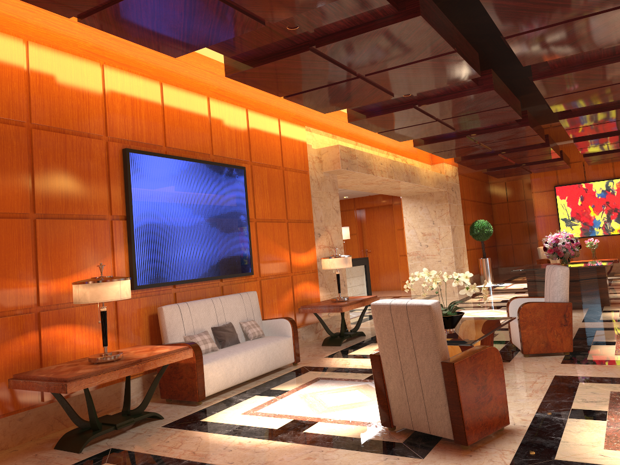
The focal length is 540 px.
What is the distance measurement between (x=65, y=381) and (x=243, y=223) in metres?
3.52

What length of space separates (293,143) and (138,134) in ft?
10.4

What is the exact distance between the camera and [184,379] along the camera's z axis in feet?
16.9

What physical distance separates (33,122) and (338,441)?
3.70 meters

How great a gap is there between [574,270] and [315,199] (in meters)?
4.66

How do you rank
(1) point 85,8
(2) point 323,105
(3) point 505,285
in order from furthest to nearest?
(3) point 505,285, (2) point 323,105, (1) point 85,8

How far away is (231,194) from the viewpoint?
6911 mm

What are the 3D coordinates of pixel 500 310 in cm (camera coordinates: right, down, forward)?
(356, 185, 1002)

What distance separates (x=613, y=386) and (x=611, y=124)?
7060mm

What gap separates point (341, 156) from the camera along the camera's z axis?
9.19m

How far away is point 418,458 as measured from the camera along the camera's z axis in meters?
3.37

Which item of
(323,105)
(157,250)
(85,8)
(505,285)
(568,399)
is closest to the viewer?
(85,8)

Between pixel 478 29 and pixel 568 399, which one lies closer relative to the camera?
pixel 568 399

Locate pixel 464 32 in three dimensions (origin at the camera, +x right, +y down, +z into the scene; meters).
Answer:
(2.10, -2.44, 7.32)

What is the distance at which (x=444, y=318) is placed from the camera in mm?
5050

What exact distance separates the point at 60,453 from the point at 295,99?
452 cm

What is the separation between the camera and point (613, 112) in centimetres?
905

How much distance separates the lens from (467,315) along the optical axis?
381 inches

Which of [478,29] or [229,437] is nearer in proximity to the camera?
[229,437]

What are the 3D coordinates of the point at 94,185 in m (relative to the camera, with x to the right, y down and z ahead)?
(-2.09, -0.25, 5.19)

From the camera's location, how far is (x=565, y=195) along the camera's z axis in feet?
56.2

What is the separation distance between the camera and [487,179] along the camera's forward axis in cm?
2038

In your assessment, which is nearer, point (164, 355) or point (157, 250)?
point (164, 355)
